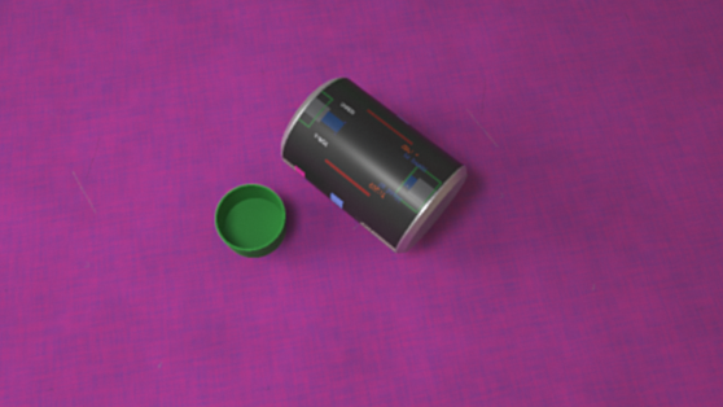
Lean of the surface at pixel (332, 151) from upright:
56°
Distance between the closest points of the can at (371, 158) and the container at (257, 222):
0.021 m
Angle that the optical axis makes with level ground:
71°
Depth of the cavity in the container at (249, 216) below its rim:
0.023 m
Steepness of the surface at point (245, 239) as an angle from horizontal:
0°
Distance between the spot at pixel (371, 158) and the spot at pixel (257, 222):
0.108 m
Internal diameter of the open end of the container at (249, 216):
0.046 m
